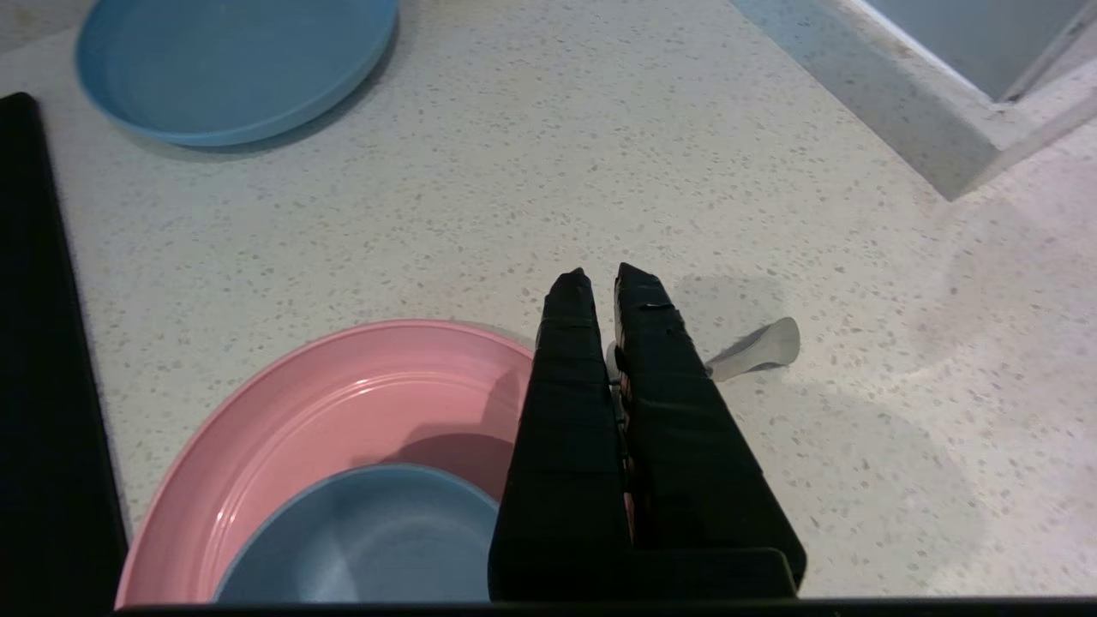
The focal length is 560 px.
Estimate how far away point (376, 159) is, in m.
0.33
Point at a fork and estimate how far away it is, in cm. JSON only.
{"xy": [757, 348], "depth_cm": 25.7}
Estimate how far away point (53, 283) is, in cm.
29.7
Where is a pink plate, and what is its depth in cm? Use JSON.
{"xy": [343, 394], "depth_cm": 25.3}
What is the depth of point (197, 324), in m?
0.29
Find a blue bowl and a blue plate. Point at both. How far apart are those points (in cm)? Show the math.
Blue bowl: at (369, 540), depth ≈ 22.4 cm
Blue plate: at (230, 69), depth ≈ 35.9 cm
Difference across the image ≈ 28.4 cm
Depth difference = 35.9 − 22.4 = 13.5 cm
Straight-line distance = √(difference across the image² + depth difference²) = √(28.4² + 13.5²) = 31.4 cm
